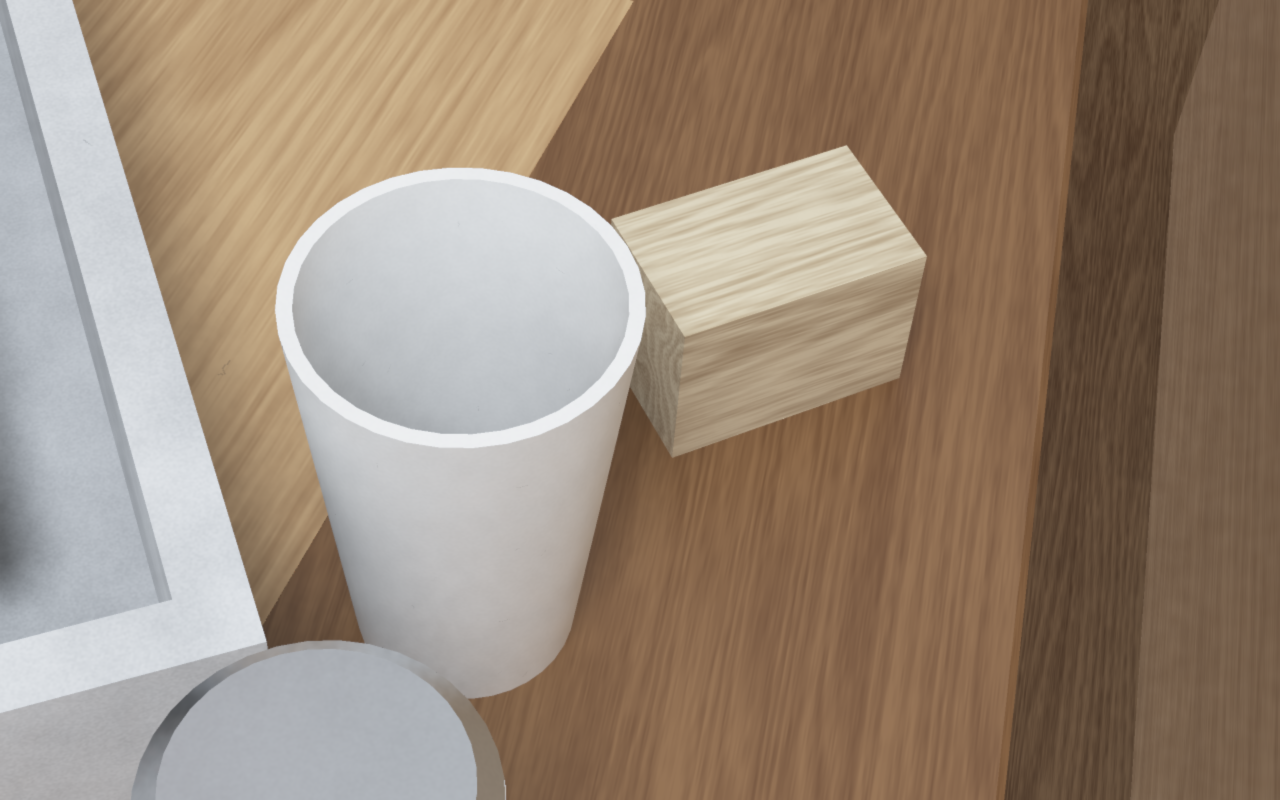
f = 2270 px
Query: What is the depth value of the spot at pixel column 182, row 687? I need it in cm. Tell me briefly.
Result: It's 40.4cm away.
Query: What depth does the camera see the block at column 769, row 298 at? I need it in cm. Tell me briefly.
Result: It's about 50.0cm away.
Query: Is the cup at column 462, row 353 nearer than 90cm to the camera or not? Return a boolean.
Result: true
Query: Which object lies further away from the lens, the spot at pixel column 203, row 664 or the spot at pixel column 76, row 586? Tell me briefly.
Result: Farther: the spot at pixel column 76, row 586
